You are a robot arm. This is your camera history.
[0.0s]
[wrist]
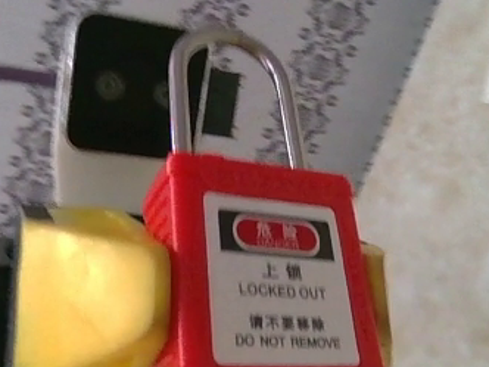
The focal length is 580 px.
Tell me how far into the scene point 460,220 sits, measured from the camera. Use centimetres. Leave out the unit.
44.7
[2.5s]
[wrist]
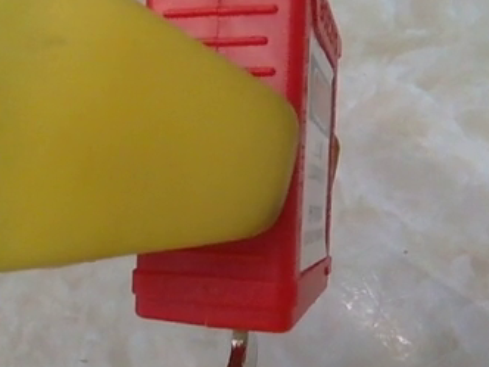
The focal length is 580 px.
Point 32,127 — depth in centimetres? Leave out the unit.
5.2
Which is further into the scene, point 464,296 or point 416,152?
point 416,152
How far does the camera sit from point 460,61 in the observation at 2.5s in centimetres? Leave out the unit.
32.4
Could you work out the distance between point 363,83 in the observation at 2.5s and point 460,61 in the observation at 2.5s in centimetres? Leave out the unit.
5.5
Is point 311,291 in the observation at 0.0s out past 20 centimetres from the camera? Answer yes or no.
no
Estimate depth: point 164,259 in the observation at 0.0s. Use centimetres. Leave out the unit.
9.4
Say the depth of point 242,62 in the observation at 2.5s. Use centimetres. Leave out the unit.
6.6
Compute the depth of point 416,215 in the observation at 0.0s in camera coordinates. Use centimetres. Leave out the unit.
50.9
